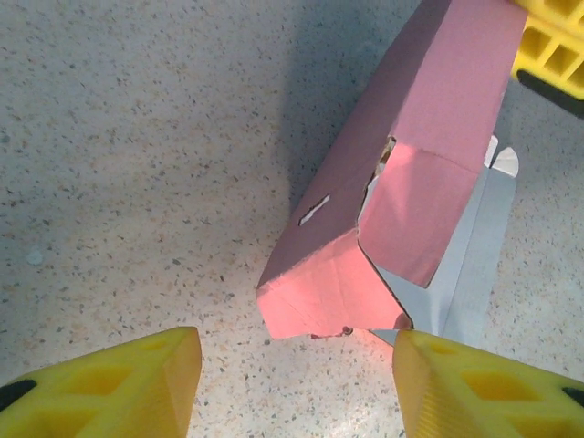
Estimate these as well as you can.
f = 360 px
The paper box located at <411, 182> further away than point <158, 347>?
Yes
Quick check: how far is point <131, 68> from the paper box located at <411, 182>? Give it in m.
0.220 metres
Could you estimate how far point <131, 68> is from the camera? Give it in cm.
24.0 centimetres
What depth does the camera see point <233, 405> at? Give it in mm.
202 millimetres
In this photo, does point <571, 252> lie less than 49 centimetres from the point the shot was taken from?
Yes
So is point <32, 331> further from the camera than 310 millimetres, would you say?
No
